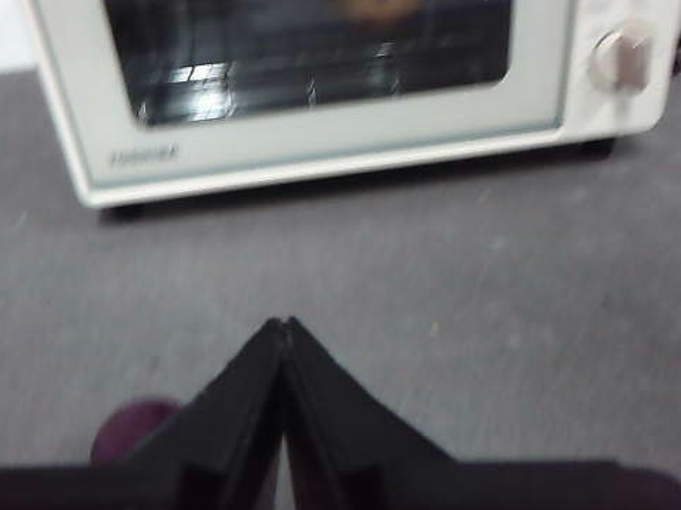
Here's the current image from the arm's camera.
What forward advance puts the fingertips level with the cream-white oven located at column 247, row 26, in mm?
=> 263
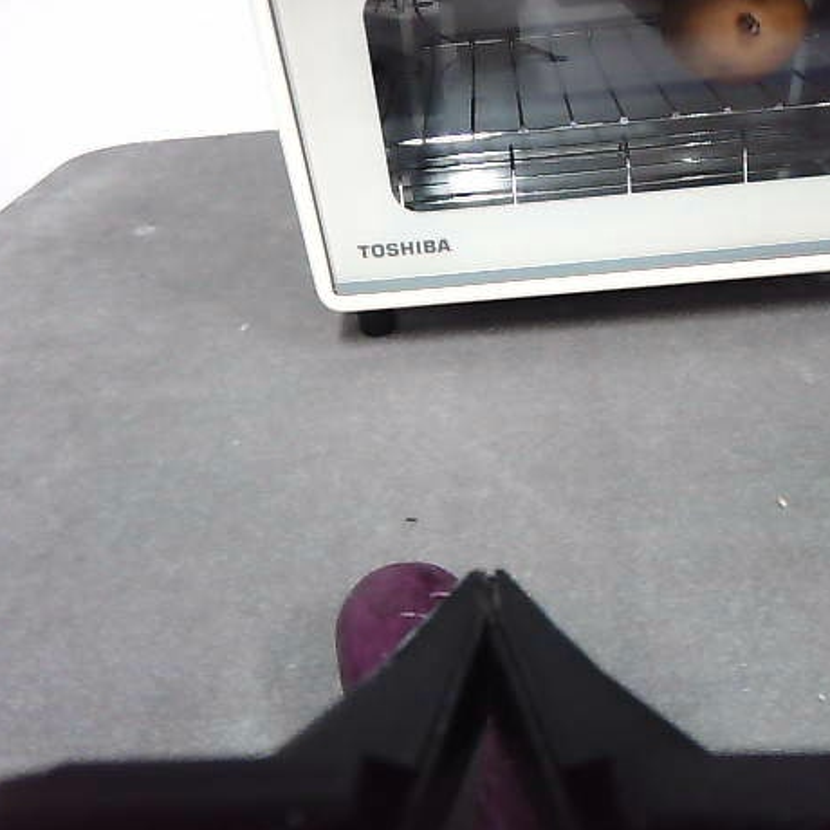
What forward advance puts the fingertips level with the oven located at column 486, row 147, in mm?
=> 259
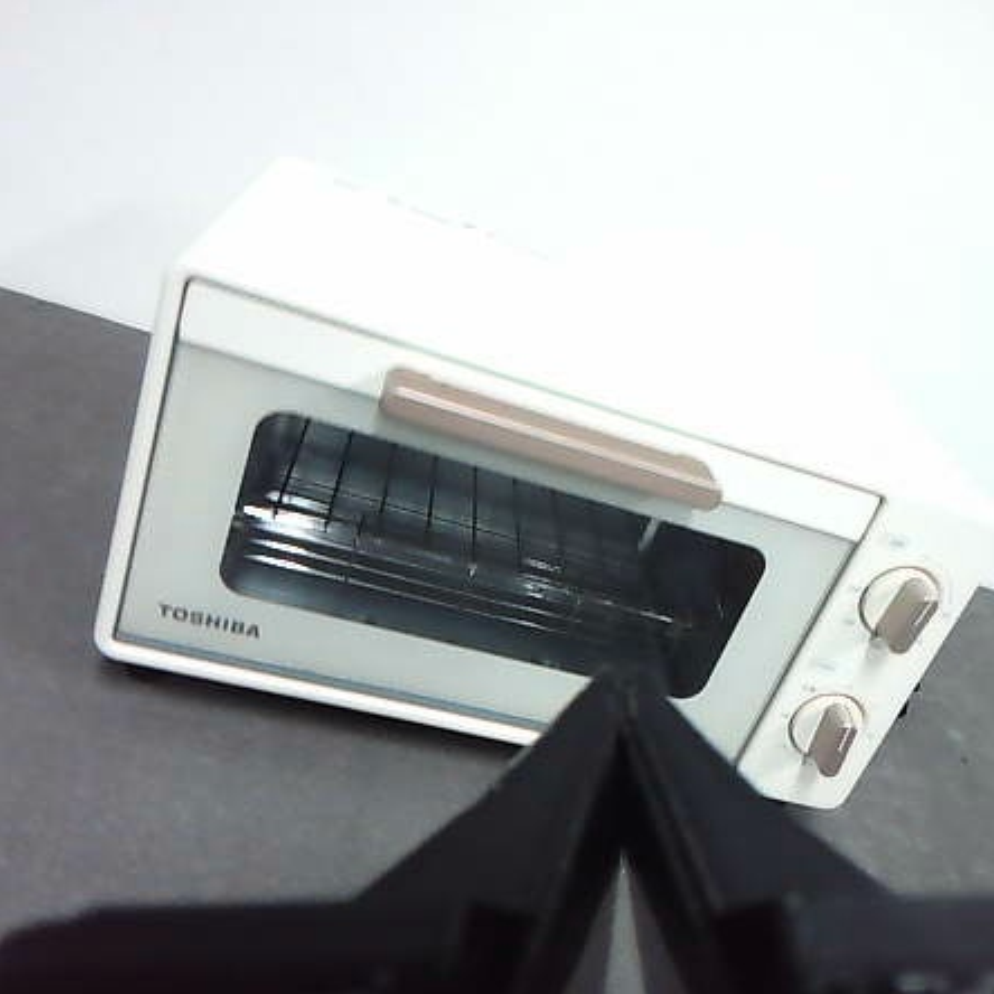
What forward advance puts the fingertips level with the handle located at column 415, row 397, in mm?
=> 253
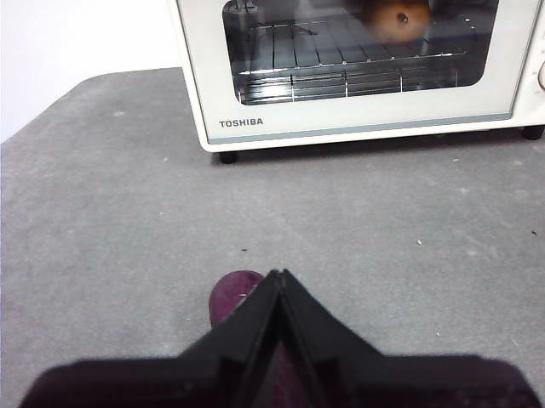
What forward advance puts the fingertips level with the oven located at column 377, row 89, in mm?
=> 264
